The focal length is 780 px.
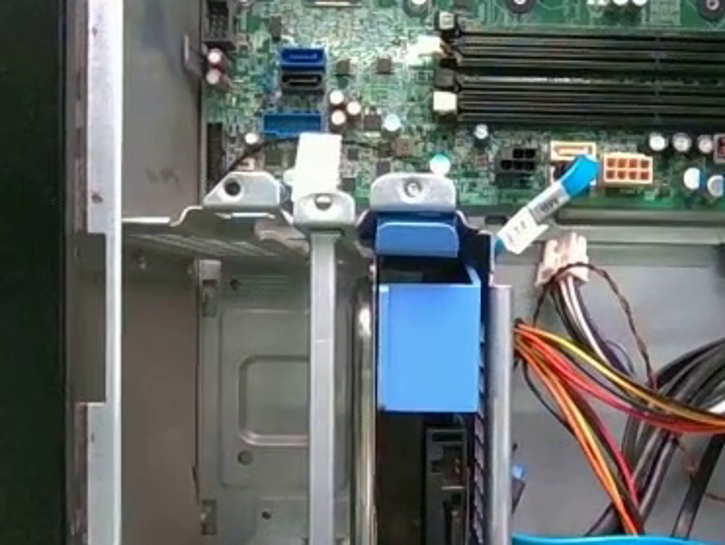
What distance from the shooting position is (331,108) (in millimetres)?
298

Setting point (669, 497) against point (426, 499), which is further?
point (669, 497)

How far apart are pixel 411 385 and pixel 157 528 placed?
0.417 feet

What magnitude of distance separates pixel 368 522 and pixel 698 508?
20.2cm

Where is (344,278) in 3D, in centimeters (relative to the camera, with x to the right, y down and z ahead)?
(-0.4, 0.1, 16.6)

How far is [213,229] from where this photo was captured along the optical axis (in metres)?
0.188

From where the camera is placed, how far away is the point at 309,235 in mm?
165

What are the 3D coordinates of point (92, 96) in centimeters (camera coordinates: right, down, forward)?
(-5.0, -3.3, 15.1)

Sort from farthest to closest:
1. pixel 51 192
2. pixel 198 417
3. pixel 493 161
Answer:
pixel 198 417
pixel 493 161
pixel 51 192

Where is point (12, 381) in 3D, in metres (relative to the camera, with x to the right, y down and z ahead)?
(-0.063, 0.020, 0.143)

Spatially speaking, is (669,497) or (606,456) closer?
(606,456)

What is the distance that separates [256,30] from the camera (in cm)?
30.3

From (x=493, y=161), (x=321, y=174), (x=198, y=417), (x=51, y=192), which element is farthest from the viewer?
(x=198, y=417)

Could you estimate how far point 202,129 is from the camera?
305 mm

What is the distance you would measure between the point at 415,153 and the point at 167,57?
95mm

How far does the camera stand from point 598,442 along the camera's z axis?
0.795ft

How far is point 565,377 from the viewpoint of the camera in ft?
0.809

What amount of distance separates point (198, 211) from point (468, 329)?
0.198ft

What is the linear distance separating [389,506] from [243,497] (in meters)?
0.167

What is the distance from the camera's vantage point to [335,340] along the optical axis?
0.531 feet

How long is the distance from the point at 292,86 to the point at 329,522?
18.3cm

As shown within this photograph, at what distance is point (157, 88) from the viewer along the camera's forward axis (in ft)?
0.846

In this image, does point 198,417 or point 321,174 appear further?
point 198,417
